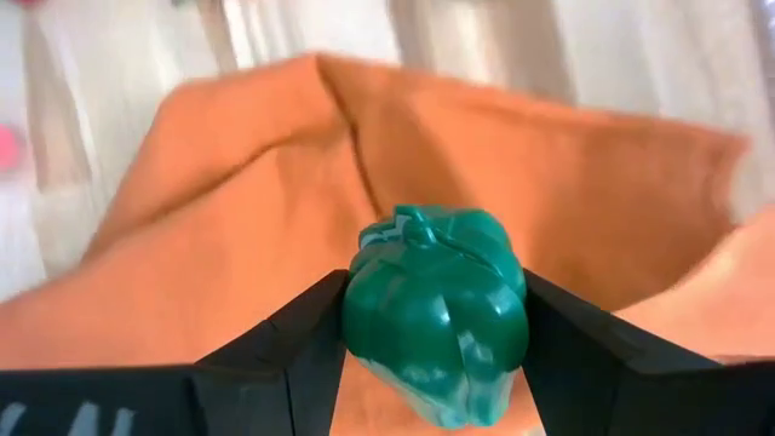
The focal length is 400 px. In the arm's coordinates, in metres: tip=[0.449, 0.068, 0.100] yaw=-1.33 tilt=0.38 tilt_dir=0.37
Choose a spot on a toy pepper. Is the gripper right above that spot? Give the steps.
Toy pepper: at (436, 310)
Spot straight below the gripper: (434, 284)
Gap right in the picture ≈ -0.001 m
Gap up in the picture ≈ -0.001 m
Picture right, in the arm's axes = (cos(yaw), sin(yaw)) = (cos(-1.33), sin(-1.33)) = (0.238, -0.971)
Picture up, in the arm's axes = (-sin(yaw), cos(yaw)) = (0.971, 0.238)
Move = gap right × picture right + gap up × picture up = -0.001 × (0.238, -0.971) + (-0.001) × (0.971, 0.238) = (-0.001, 0.001) m
New position = tip + move = (0.449, 0.068) + (-0.001, 0.001) = (0.448, 0.069) m
Distance to move = √((-0.001)² + 0.001²) = 0.001 m
Lined up (within 0.02 m)? 0.001 < 0.02, so yes
